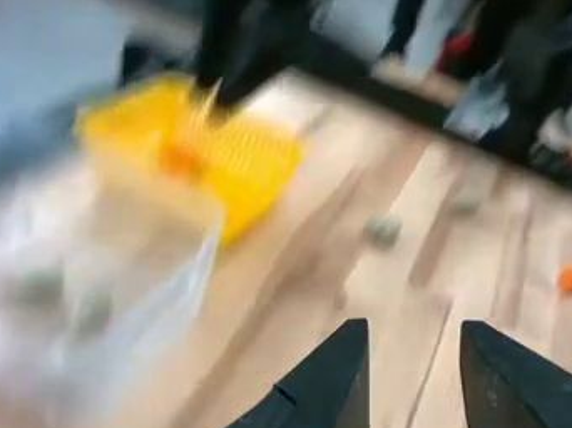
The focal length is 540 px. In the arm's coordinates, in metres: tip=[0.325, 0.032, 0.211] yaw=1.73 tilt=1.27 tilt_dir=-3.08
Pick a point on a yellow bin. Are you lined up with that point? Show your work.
Yellow bin: pixel (146, 134)
Spot straight below the gripper: below the picture
Error right in the picture ≈ -0.163 m
Error up in the picture ≈ 0.372 m
Picture right, in the arm's axes = (cos(yaw), sin(yaw)) = (cos(1.73), sin(1.73)) = (-0.159, 0.987)
Picture up, in the arm's axes = (-sin(yaw), cos(yaw)) = (-0.987, -0.159)
Move = error right · picture right + error up · picture up = -0.163 · (-0.159, 0.987) + 0.372 · (-0.987, -0.159) = (-0.341, -0.220) m
New position = tip + move = (0.325, 0.032) + (-0.341, -0.220) = (-0.016, -0.188) m
Length of the move = √((-0.341)² + (-0.220)²) = 0.406 m
Lined up (within 0.02 m)? 0.406 ≥ 0.02, so no
